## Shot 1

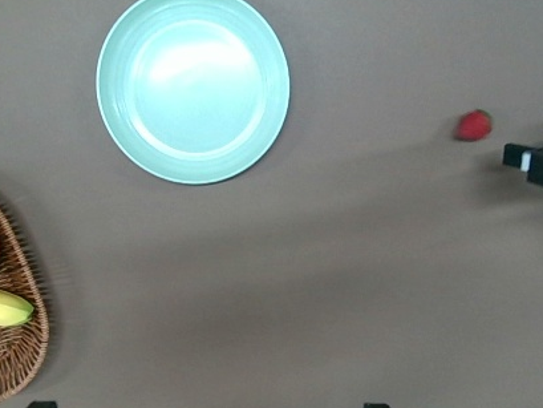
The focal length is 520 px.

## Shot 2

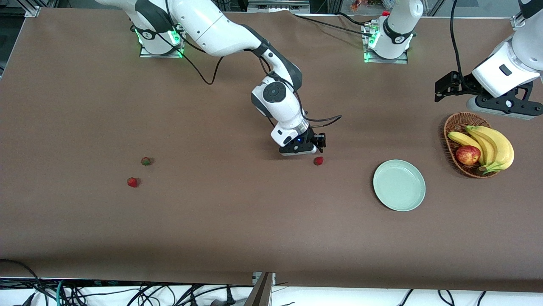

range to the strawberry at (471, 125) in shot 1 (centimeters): 55.2
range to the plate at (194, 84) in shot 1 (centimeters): 54.4
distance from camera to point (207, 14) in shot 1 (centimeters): 53.1
